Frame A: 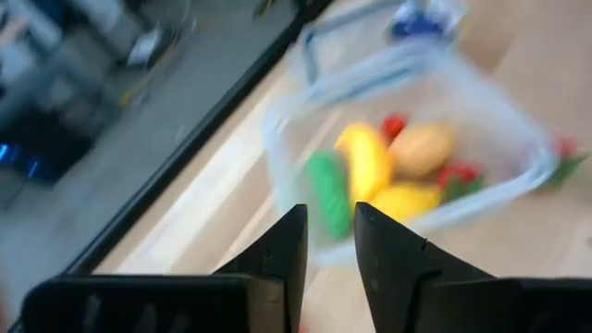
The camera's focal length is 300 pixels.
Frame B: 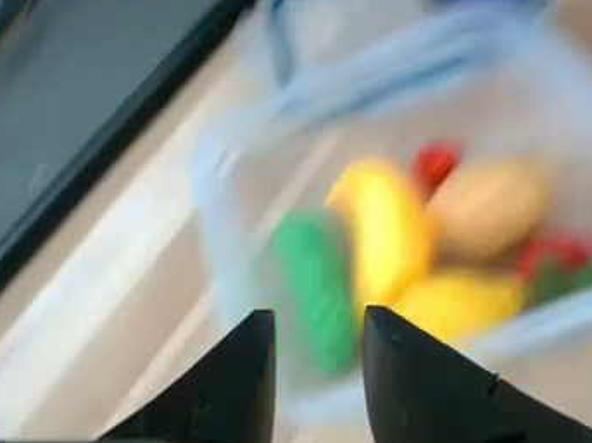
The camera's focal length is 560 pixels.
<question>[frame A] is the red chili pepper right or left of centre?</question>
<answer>Right.</answer>
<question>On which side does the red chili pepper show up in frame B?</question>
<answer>Right.</answer>
